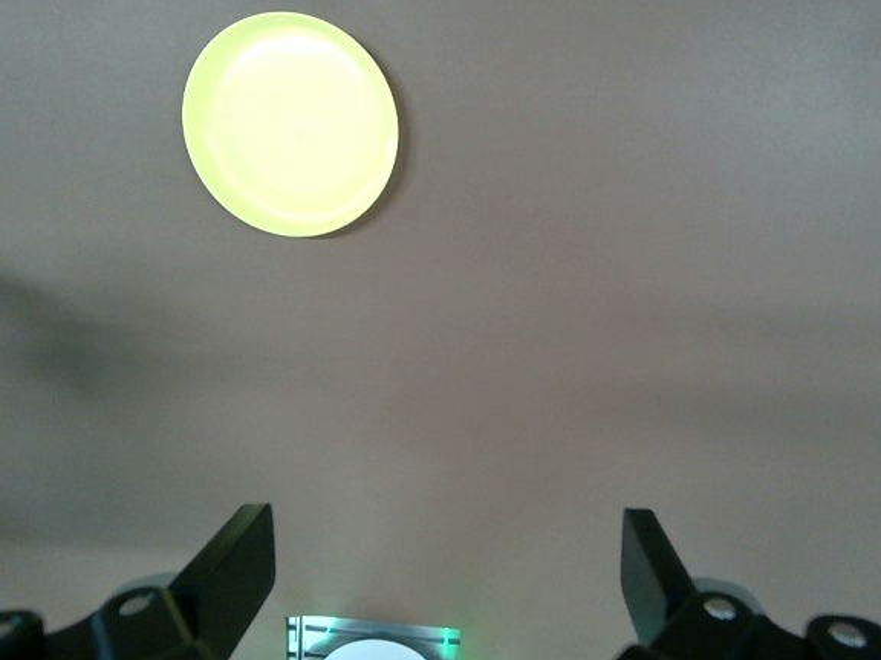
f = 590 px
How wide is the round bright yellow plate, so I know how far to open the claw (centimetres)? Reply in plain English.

In reality, the round bright yellow plate is 18.4 cm wide.

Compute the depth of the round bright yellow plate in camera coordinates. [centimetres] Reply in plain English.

The distance between the lens and the round bright yellow plate is 51.1 cm.

